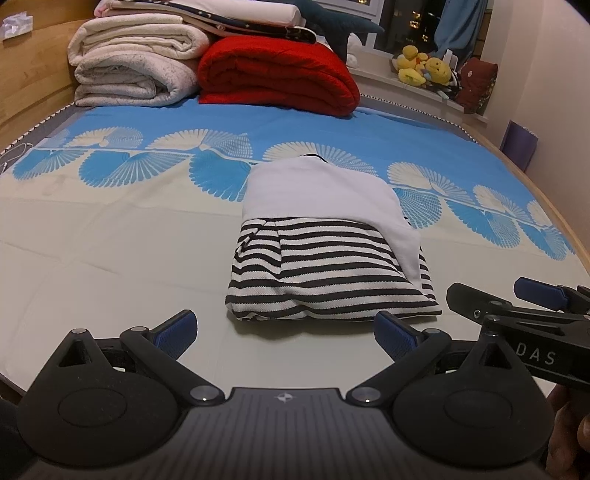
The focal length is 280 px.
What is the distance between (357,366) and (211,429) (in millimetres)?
263

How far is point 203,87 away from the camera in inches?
32.02

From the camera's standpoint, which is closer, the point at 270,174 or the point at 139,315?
the point at 139,315

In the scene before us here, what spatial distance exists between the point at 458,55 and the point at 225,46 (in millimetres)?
1729

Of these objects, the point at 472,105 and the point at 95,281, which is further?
the point at 472,105

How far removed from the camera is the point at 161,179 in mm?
480

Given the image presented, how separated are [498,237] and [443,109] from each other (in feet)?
3.704

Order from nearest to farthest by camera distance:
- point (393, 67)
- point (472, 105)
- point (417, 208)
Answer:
point (417, 208) < point (472, 105) < point (393, 67)

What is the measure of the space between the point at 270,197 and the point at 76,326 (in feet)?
0.997

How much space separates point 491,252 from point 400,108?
1055 mm

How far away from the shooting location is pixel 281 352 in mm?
278

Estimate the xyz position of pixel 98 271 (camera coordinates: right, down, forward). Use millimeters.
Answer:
(-260, 35, 310)

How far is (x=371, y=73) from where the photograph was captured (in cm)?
118.8

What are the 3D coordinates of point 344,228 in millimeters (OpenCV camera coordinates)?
(71, -23, 336)

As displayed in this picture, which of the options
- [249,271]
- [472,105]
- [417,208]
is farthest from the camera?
[472,105]

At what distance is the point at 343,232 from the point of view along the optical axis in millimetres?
331

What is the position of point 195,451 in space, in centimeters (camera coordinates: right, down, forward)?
(-1.8, 4.0, 4.0)

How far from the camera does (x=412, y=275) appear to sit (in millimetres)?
344

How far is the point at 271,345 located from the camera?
0.928 feet

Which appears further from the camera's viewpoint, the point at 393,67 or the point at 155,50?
the point at 393,67

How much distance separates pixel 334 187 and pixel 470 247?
1.084ft

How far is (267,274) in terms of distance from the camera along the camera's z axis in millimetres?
273

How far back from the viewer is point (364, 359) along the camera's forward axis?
0.282 m
